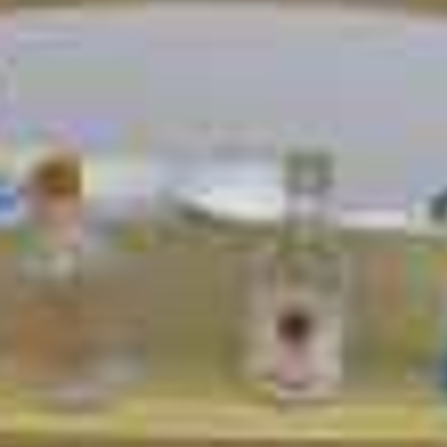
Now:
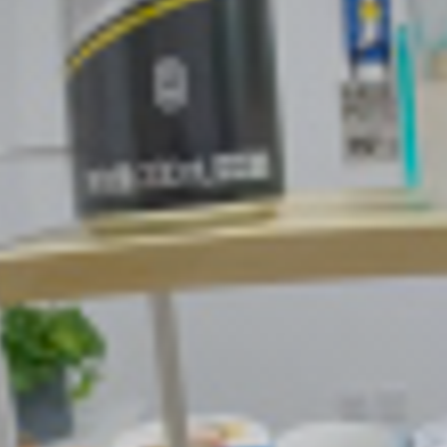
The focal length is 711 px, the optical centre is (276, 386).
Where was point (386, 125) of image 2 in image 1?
out of view
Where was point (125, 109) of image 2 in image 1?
out of view
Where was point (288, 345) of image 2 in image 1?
[170, 95]
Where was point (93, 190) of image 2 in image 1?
out of view
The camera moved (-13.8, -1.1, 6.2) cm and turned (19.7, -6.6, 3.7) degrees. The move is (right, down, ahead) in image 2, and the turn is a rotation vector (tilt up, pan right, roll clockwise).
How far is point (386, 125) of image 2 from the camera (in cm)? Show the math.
In image 1: out of view, so can't triangulate
Depth by eye ~ 185.0 cm
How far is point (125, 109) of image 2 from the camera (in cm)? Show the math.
In image 1: out of view, so can't triangulate
Depth by eye ~ 15.1 cm
